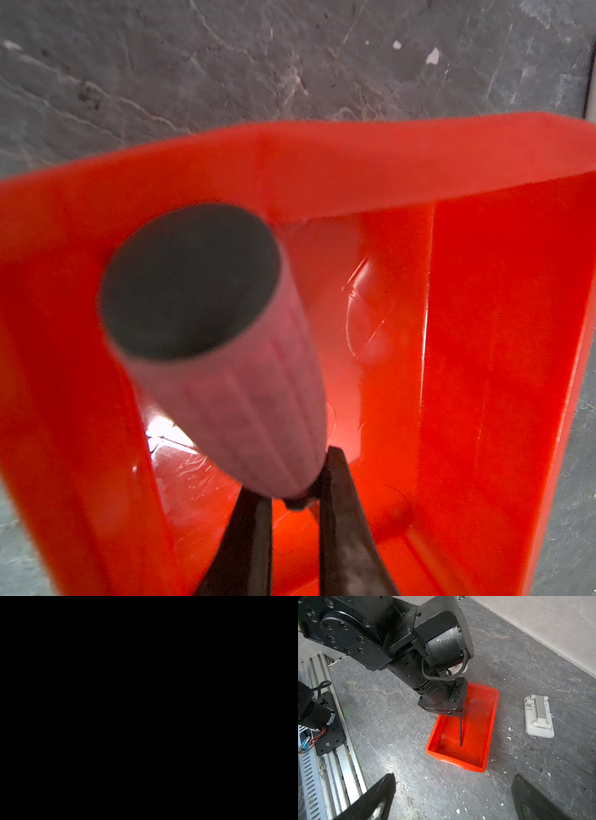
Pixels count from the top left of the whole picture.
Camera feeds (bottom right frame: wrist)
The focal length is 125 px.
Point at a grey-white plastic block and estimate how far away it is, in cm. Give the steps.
Pixel: (538, 716)
Edges: (537, 695), (540, 736)
Size in pixels = √((540 - 537)² + (736 - 695)²) = 41 px
Physical size ≈ 10.8 cm
Depth = focal length × physical size / size in pixels = 125 × 10.8 / 41 = 32.9 cm
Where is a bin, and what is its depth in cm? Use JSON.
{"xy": [457, 763], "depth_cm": 25.7}
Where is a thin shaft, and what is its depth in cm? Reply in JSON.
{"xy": [460, 731], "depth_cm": 32.5}
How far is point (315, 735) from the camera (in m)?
0.35
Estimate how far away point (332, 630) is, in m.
0.11
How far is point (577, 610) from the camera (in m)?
0.38
